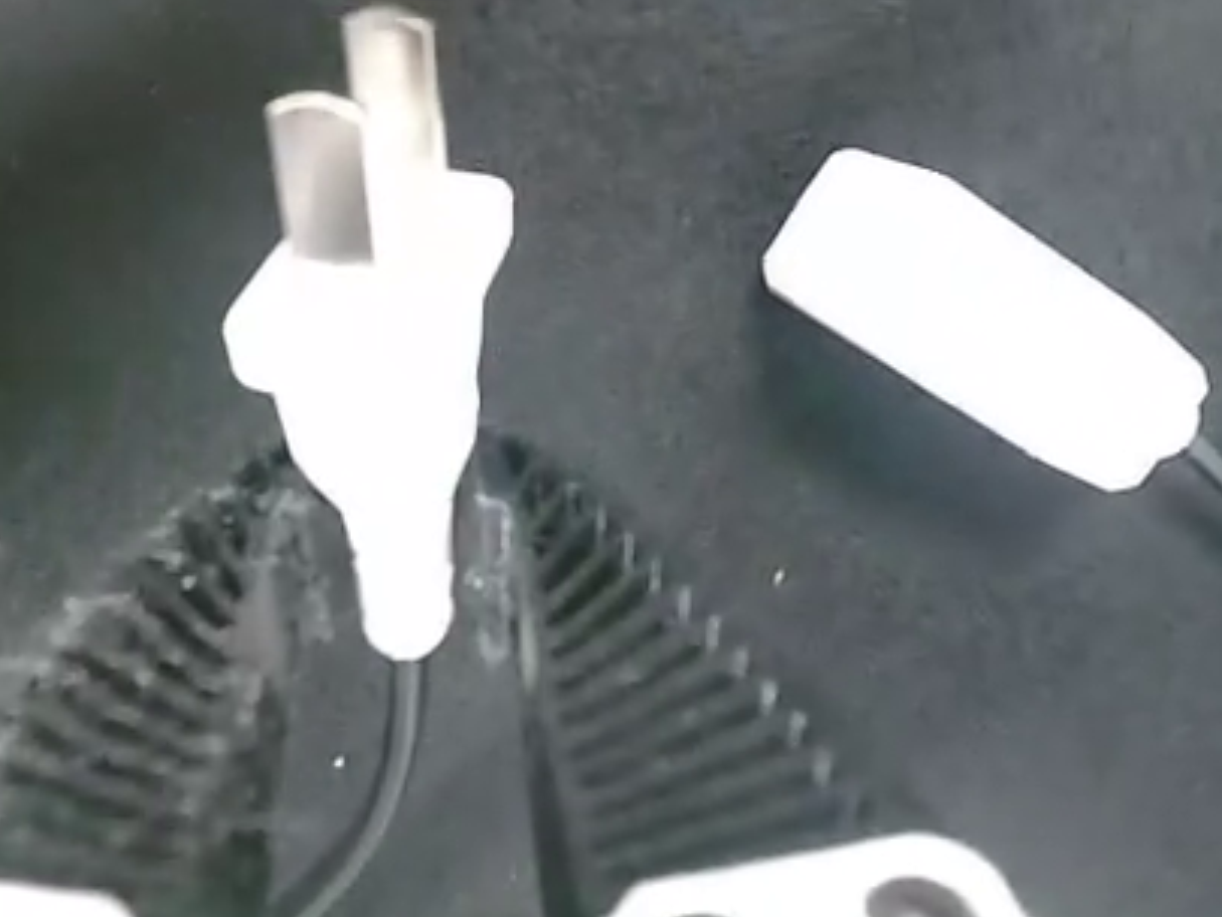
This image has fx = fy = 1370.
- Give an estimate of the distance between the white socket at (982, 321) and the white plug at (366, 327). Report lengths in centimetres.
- 8.1 centimetres
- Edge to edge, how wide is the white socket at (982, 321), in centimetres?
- 2.1 centimetres
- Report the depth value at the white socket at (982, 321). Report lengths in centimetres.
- 15.6 centimetres
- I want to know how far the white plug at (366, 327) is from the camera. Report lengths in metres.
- 0.110 metres
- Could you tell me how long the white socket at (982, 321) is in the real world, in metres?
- 0.054 metres
